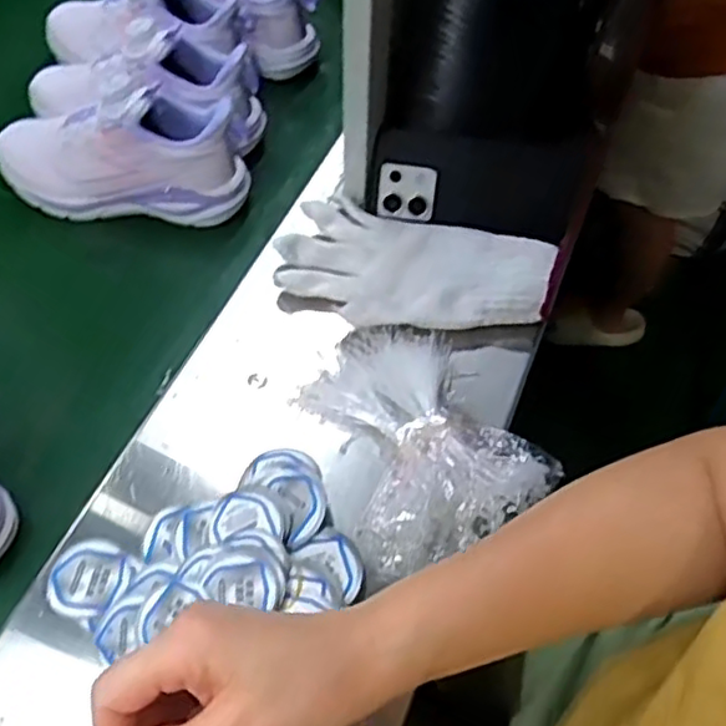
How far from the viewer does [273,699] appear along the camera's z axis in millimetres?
286

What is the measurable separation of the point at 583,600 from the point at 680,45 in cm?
81.7

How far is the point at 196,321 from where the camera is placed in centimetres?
63.3

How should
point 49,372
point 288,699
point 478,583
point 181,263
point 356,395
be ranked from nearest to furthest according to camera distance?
point 288,699 < point 478,583 < point 356,395 < point 49,372 < point 181,263

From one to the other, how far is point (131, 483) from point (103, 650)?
0.347ft

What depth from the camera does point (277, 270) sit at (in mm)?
604

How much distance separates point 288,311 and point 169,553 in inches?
8.36

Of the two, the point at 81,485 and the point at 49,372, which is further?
the point at 49,372

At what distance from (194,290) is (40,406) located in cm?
16.1

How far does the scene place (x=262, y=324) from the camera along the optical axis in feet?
1.927

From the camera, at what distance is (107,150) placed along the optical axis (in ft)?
2.025

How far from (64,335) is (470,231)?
34.1cm

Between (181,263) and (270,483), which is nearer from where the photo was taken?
(270,483)

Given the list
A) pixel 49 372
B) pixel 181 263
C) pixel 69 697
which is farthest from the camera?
pixel 181 263

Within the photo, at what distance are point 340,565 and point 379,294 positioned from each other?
22.1 centimetres

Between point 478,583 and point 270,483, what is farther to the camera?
point 270,483

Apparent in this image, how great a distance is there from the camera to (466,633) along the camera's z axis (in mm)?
320

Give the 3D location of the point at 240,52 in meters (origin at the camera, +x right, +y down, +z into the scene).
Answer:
(-0.108, -0.274, 0.665)

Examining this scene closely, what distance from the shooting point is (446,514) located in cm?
47.3

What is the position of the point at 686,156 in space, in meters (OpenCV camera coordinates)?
(0.448, -0.286, 1.036)

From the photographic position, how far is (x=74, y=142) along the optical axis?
0.631m

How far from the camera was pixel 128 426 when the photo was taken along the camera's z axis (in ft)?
1.856

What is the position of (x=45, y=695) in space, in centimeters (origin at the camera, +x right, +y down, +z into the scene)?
(-17.9, 18.7, 42.5)
